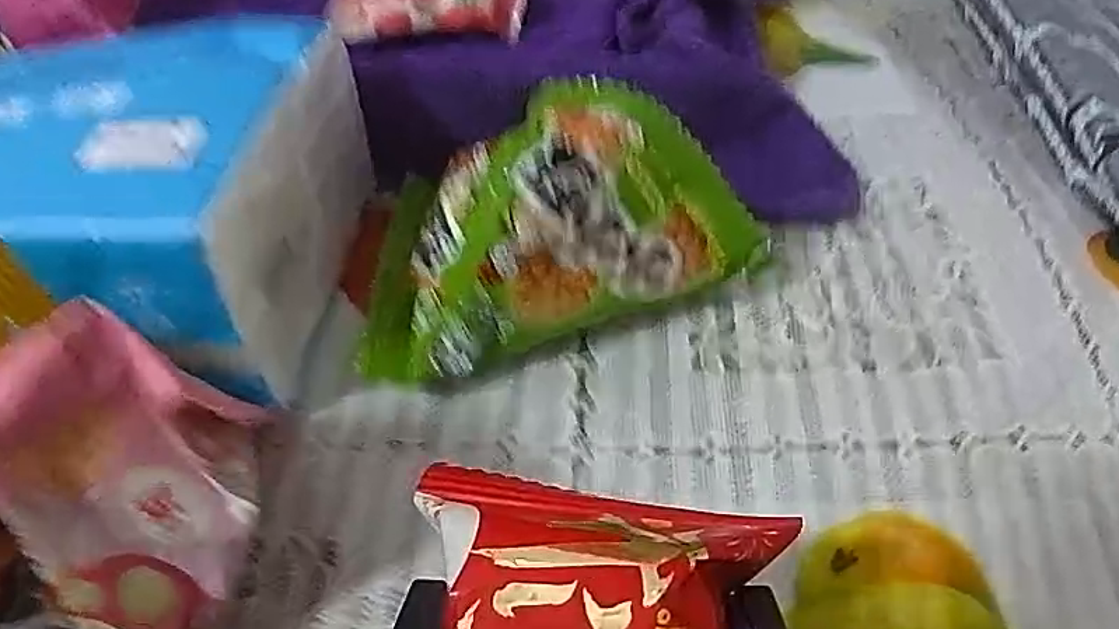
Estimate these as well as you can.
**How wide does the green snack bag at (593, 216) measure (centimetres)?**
4.3 cm

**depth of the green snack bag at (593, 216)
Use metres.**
0.171 m

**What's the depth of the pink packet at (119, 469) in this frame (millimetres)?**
112 mm

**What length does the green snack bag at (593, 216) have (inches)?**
3.1 in

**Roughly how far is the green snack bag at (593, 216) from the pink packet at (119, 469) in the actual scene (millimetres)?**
101 mm

